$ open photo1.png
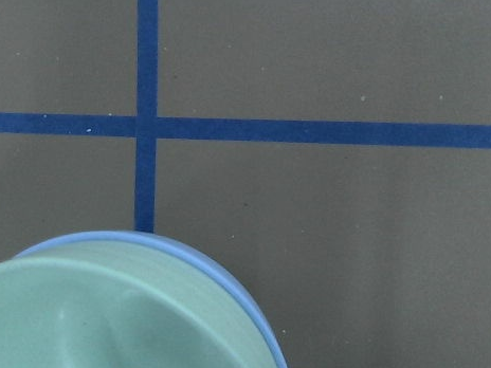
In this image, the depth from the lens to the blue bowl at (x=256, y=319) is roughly 204 mm.
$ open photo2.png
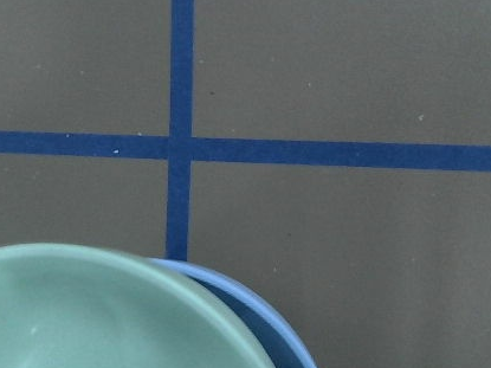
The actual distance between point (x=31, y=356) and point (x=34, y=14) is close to 147 mm.
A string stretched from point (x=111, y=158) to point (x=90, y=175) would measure 12 mm.
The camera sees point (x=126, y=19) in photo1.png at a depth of 225 mm.
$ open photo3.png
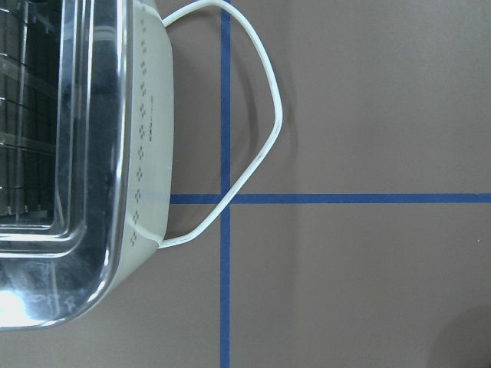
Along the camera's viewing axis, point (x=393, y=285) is 379 mm out.
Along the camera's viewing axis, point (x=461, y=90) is 384 mm out.
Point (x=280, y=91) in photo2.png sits 226 mm from the camera.
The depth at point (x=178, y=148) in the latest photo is 367 mm.
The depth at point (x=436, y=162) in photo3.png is 383 mm.
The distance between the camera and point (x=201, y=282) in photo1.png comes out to 195 mm.
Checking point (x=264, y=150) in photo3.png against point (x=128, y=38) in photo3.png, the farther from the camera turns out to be point (x=264, y=150) in photo3.png.
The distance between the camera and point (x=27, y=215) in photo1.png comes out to 240 mm.
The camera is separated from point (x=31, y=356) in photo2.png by 193 mm.
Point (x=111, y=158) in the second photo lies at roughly 241 mm from the camera.
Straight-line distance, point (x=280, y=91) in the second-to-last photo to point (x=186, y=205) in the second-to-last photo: 63 mm.
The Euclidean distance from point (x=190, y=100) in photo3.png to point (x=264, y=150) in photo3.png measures 92 mm.
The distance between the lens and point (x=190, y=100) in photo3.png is 368 mm.
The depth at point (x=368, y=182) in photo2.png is 222 mm.
